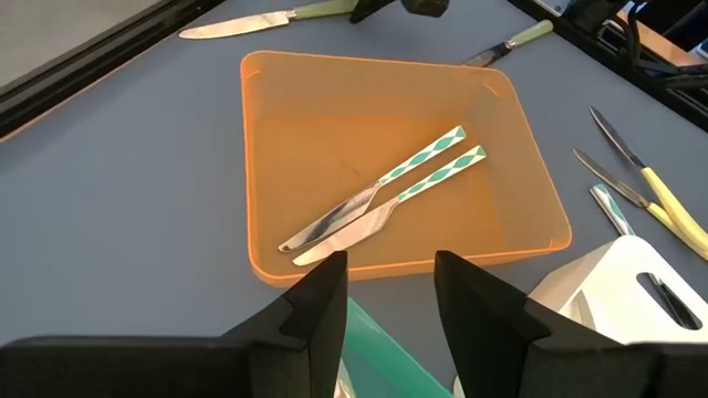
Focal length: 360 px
How far away from the fingertips is the pale green-handled utensil @ (367, 226)?
Answer: 8.0in
